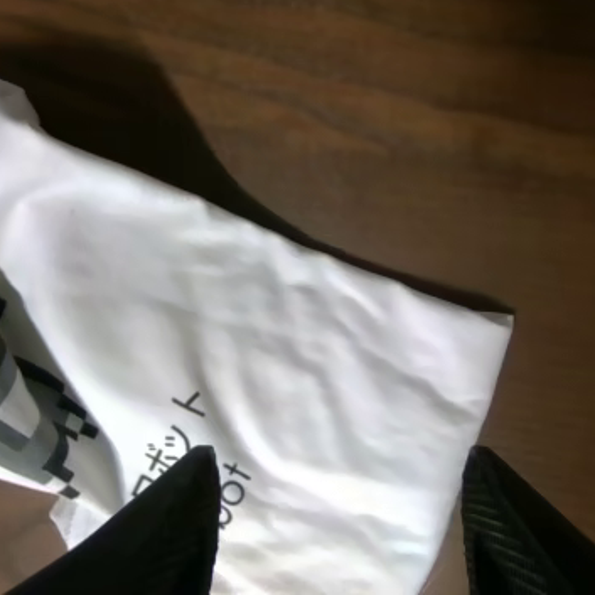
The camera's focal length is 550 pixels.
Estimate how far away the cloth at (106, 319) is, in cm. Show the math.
Actual size ~ 13.1 cm
Endpoints: (30, 485), (169, 186)
Size in the image = sqrt((169 - 30)**2 + (485 - 186)**2) = 330 px
Depth = focal length * actual size / size in the image = 550 * 13.1 / 330 = 21.8 cm
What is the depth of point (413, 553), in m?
0.247
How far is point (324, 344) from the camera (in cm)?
23.7
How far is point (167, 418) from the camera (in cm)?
24.3
